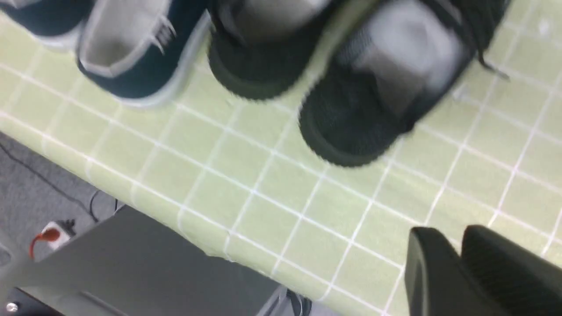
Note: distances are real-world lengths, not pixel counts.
Determine the distance from point (161, 42) to point (272, 73). Answer in a sentence.
=> Measured point to point, point (161, 42) and point (272, 73) are 8.9 cm apart.
How far does point (129, 73) lie from the point of view of this shot? Tell me briefly.
=> Point (129, 73) is at a depth of 30.0 cm.
So how far away from us is point (161, 42) in this picture? Tell me briefly.
=> Point (161, 42) is at a depth of 30.9 cm.
hey which is further back, point (166, 47) or point (23, 100)
Answer in a sentence.
=> Comparing point (166, 47) with point (23, 100), the object at greater depth is point (23, 100).
